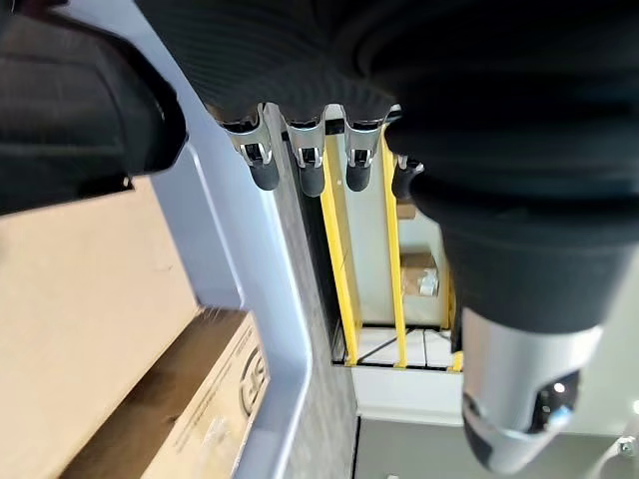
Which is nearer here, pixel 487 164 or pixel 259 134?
pixel 487 164

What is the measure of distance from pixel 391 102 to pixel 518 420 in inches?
3.54

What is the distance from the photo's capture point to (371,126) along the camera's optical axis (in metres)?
0.142

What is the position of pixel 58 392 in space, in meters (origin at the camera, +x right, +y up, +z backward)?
(-0.181, -0.091, -0.210)

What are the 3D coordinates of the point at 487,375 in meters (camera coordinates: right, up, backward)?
(0.033, -0.024, -0.064)

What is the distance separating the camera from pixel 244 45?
0.069m

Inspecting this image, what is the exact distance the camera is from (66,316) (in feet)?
0.709

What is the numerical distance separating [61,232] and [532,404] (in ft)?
0.900

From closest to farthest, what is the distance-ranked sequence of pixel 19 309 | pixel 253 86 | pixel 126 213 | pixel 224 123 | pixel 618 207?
pixel 618 207
pixel 253 86
pixel 224 123
pixel 19 309
pixel 126 213

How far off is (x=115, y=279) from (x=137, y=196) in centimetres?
7.6

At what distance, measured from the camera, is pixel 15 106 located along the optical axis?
0.188 m

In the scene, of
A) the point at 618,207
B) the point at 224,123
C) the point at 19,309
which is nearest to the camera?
the point at 618,207

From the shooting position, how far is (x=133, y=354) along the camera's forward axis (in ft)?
0.890

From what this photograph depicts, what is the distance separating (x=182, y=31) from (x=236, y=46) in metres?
0.012

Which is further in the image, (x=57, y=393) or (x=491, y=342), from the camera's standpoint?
(x=57, y=393)

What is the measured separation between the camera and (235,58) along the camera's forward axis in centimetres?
7.4

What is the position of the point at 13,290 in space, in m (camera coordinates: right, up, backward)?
(-0.188, -0.020, -0.187)

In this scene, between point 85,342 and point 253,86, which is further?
point 85,342

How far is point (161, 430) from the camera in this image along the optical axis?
251mm

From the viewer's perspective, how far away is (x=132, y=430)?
9.82 inches

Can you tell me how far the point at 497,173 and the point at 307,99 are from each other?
5.9 cm

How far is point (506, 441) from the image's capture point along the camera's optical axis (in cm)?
6.6

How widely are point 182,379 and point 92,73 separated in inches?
10.22
